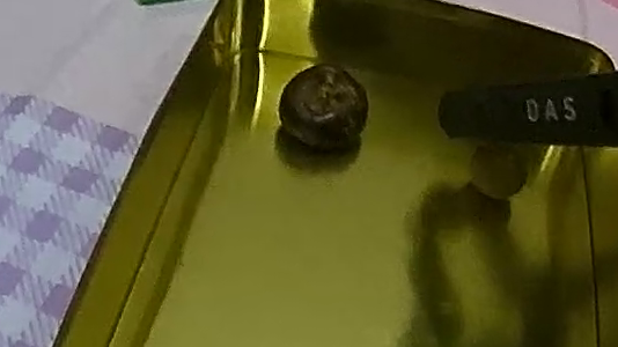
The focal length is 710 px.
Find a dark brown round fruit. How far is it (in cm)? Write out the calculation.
Position in the image: (322, 105)
Edges: (280, 108), (367, 108)
Apparent size = 367 − 280 = 87 px
Actual size ≈ 3.6 cm
Distance = focal length × actual size ÷ apparent size = 710 × 3.6 ÷ 87 = 29.4 cm
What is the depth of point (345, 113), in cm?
28.6
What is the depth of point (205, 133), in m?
0.29
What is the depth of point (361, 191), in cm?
28.4
